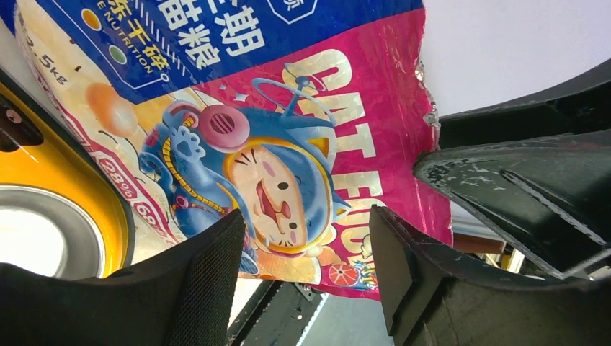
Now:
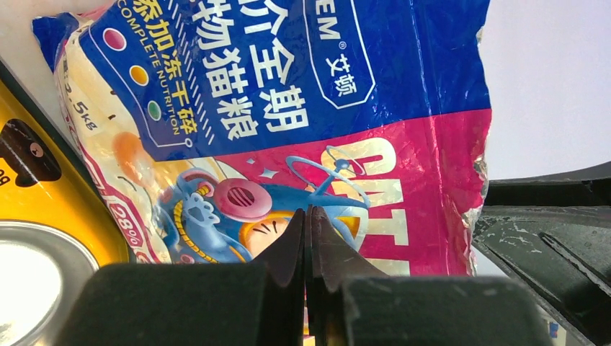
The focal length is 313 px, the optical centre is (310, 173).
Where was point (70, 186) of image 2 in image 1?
[54, 149]
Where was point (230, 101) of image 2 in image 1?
[188, 32]
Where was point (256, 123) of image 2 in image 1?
[216, 50]
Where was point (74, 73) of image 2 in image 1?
[31, 24]
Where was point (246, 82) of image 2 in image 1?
[199, 9]
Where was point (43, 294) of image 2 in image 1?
[49, 254]
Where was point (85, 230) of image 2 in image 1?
[77, 190]
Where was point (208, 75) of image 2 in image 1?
[160, 7]
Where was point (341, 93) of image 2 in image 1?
[289, 7]
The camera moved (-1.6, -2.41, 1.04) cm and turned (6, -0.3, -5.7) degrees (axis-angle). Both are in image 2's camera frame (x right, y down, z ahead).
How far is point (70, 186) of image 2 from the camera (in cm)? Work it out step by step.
Match in image 1: (54, 149)
Lens distortion: small
With the camera's turn undone = (54, 149) rotated by (-6, 0.3, 5.7) degrees = (60, 157)
Shift in y = 157 - 186 = -29 px
Pixels from centre = 157 - 173 = -16 px
Depth = (focal length * move down - pixels from centre * move ahead) / shift = (313 * (-2.41) - (-16) * 1.04) / (-29) = (-754.33 - (-16.64)) / (-29) = -737.69 / (-29) = 25.4 cm
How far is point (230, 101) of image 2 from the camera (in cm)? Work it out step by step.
Match in image 1: (188, 32)
Lens distortion: small
With the camera's turn undone = (188, 32) rotated by (-6, 0.3, 5.7) degrees = (207, 59)
Shift in y = 59 - 101 = -42 px
Pixels from centre = 59 - 173 = -114 px
Depth = (focal length * move down - pixels from centre * move ahead) / shift = (313 * (-2.41) - (-114) * 1.04) / (-42) = (-754.33 - (-118.56)) / (-42) = -635.77 / (-42) = 15.1 cm
